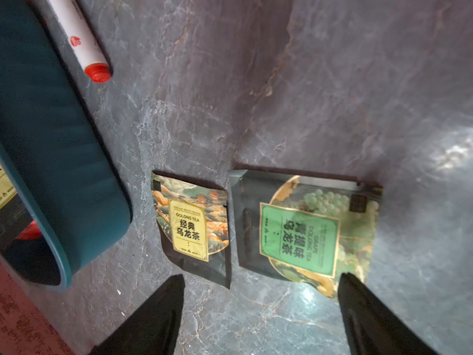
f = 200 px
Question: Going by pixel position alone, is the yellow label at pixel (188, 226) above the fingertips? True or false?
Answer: True.

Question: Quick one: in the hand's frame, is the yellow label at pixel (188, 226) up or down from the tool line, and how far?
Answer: 2.5 cm down.

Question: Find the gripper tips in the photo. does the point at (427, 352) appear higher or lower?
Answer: Lower.

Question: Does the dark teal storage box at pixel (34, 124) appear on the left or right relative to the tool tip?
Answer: Left.

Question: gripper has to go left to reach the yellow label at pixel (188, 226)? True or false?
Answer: True.

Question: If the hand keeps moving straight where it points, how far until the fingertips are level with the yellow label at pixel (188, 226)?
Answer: 7.0 cm.

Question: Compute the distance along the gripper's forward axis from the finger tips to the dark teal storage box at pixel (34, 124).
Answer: 7.7 cm.

